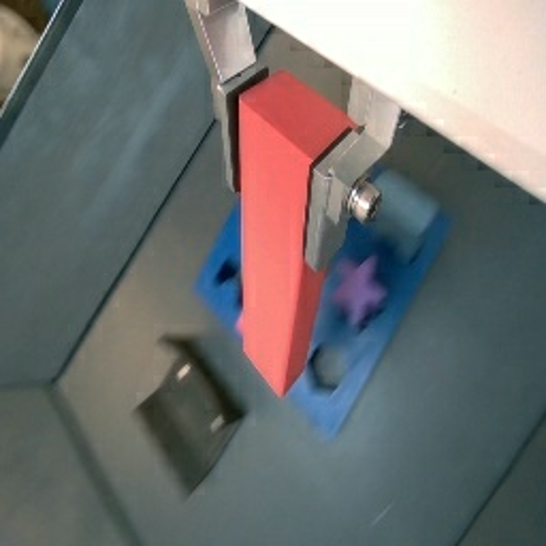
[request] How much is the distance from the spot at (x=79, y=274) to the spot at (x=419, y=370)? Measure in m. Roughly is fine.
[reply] 0.50 meters
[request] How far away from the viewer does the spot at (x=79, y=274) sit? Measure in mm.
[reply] 526 millimeters
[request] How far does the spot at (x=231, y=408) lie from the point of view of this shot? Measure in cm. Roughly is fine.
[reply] 43 centimeters
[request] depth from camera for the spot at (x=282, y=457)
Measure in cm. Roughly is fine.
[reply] 44 centimeters
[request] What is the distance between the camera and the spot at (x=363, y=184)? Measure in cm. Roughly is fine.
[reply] 11 centimeters
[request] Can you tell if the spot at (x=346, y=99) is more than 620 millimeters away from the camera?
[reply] no
